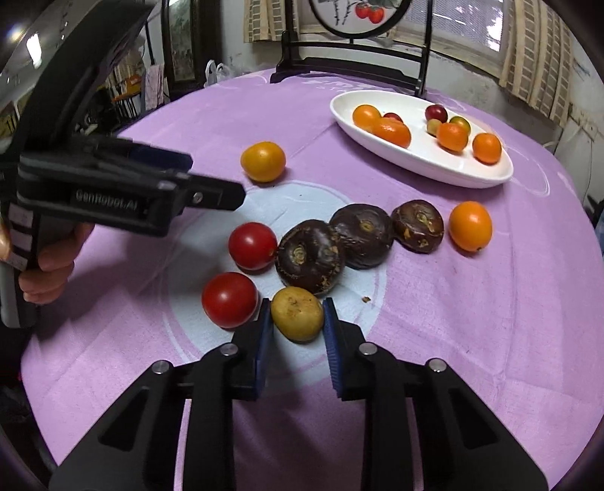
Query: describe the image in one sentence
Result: A black gripper reaches for a small yellowish round item among red, orange and dark brown ones on a round table with a purple cover, while a hand holds another gripper at the left.
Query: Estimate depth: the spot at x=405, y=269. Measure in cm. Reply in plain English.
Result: The z-distance from the camera to the spot at x=405, y=269 is 14.5cm.
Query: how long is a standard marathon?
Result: about 42.2 km
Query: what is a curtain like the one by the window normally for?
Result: blocking light and giving privacy
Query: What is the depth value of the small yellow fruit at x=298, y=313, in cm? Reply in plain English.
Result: The range from the camera to the small yellow fruit at x=298, y=313 is 10.4cm.
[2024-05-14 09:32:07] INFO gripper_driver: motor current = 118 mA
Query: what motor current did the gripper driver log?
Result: The gripper driver logged a motor current of 118 mA.
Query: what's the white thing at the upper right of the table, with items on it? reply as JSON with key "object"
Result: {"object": "oval plate"}
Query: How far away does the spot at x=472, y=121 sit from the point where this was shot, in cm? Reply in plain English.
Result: The image puts the spot at x=472, y=121 at a depth of 31.1cm.
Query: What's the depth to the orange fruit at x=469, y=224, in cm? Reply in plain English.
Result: The orange fruit at x=469, y=224 sits 13.6cm from the camera.
